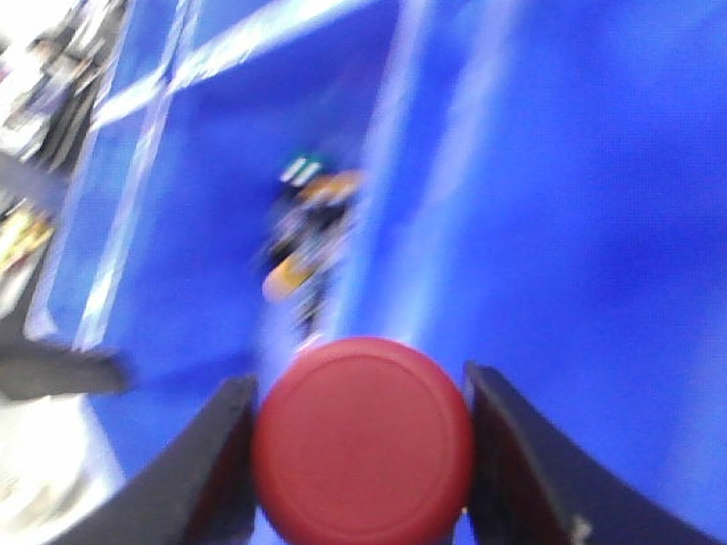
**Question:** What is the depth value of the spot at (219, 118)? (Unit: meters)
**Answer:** Around 0.603 m

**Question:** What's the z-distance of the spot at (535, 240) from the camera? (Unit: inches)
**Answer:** Around 8.7 in

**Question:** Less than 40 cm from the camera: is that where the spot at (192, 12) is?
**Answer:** No

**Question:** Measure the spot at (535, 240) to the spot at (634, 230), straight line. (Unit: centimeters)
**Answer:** Around 5.1 cm

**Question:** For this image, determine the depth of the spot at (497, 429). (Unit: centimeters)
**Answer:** Around 9.5 cm

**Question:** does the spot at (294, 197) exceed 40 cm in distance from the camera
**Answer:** Yes

